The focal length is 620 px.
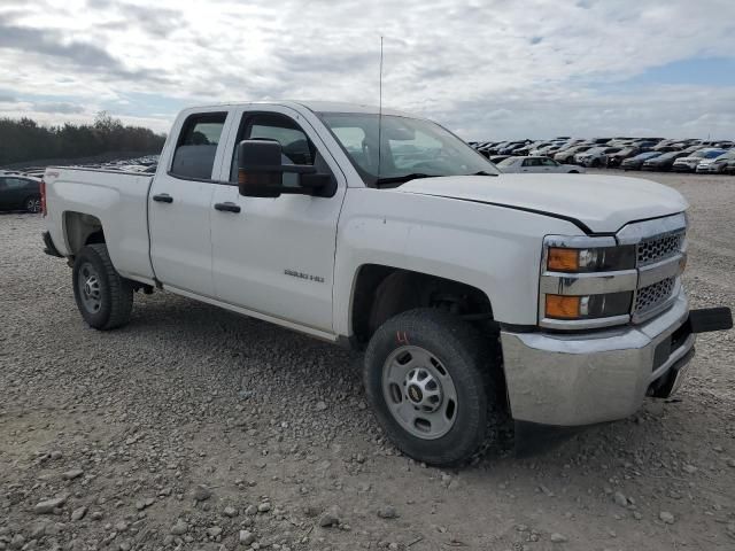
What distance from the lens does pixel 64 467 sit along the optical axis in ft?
10.9

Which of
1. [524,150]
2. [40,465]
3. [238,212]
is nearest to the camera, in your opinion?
[40,465]

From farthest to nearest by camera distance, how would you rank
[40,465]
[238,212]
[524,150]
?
[524,150]
[238,212]
[40,465]

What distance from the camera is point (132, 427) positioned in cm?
378

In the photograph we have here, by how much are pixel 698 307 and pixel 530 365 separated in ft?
14.1

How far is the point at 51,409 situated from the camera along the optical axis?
4066 mm

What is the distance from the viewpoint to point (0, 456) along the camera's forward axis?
3.43 meters

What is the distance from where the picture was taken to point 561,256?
2684 millimetres

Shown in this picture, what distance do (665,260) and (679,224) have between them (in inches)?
8.9

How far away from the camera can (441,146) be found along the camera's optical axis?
4.37 metres

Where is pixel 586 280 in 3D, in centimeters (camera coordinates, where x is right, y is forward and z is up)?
(94, 268, -2)

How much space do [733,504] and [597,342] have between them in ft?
3.75

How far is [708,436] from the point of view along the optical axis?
145 inches

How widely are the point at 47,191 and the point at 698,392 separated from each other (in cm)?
583

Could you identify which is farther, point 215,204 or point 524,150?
point 524,150

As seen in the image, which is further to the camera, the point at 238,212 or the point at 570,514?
the point at 238,212

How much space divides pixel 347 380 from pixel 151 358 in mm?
1650

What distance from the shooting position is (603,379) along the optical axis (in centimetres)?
275

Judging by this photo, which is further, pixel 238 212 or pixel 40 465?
pixel 238 212

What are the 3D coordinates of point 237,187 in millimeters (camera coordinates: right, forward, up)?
(-873, 4168, 588)

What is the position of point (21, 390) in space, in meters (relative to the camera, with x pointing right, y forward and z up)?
(-2.43, 4.38, -0.81)

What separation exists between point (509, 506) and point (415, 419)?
66 cm

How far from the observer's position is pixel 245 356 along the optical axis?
5012 mm
